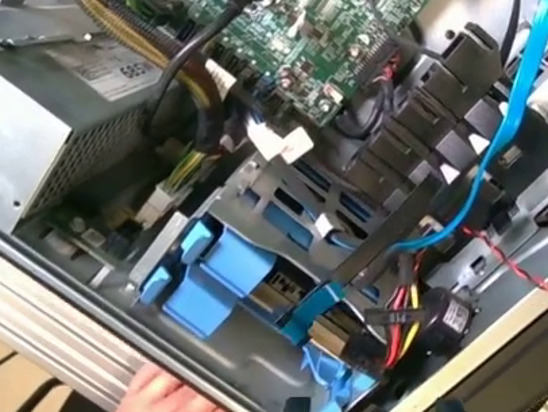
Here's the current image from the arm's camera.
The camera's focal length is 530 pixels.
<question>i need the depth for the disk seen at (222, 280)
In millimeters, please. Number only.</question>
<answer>243</answer>
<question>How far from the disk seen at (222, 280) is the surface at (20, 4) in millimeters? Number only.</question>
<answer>166</answer>
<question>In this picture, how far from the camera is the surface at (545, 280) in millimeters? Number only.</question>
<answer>199</answer>
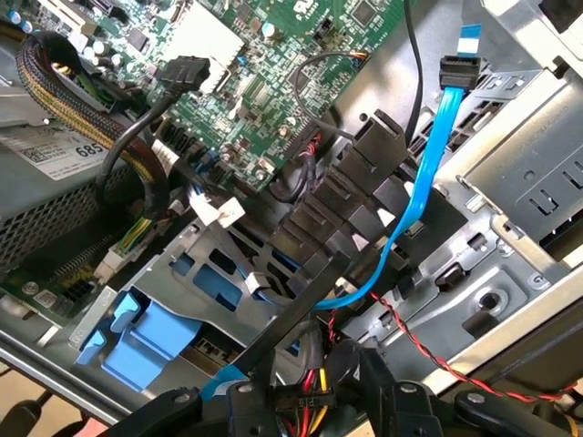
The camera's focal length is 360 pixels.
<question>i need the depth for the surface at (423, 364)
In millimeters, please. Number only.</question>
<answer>165</answer>
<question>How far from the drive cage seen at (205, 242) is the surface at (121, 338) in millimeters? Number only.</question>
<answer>74</answer>
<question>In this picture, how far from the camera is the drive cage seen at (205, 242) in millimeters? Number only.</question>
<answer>230</answer>
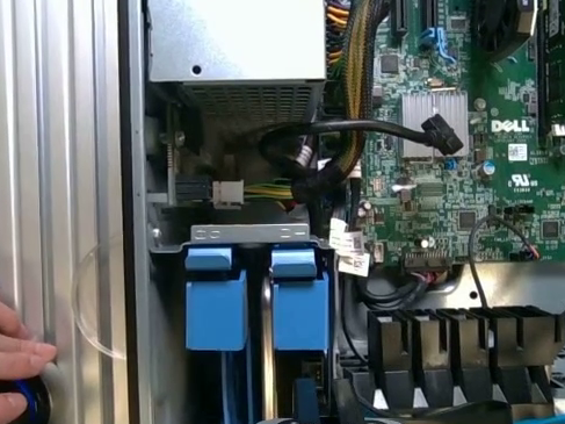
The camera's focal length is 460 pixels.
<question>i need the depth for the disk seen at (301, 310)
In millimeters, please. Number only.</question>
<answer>172</answer>
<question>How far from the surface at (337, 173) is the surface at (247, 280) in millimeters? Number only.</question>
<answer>86</answer>
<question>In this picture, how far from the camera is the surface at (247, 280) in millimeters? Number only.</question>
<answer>182</answer>
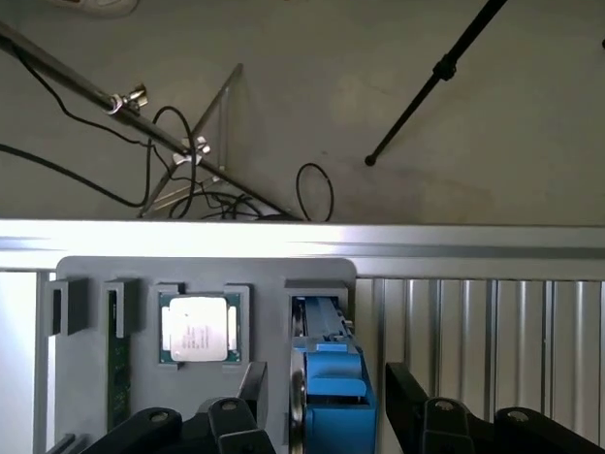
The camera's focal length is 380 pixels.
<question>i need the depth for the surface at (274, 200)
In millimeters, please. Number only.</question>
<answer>1097</answer>
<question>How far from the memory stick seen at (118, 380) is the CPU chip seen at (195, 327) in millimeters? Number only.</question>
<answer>62</answer>
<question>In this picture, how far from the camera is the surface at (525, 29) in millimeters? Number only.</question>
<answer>1131</answer>
